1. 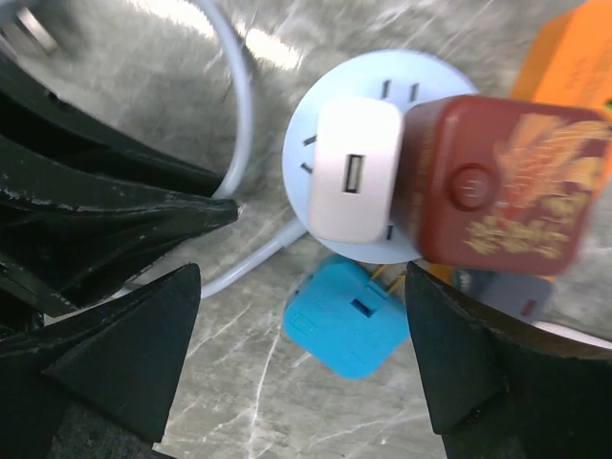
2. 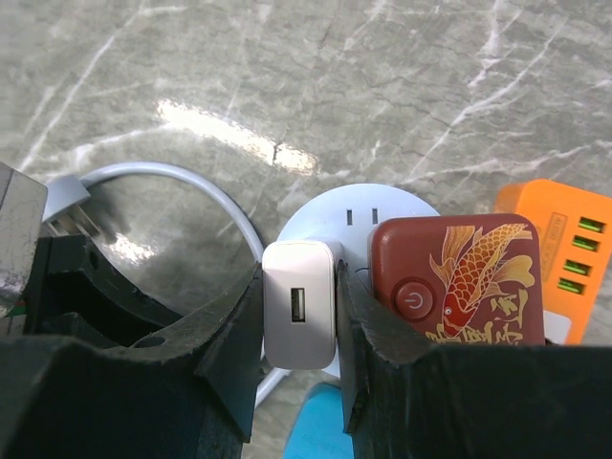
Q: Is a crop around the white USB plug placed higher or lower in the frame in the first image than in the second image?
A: higher
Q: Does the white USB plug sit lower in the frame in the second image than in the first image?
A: yes
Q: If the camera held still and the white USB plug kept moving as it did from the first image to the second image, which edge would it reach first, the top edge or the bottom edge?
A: the bottom edge
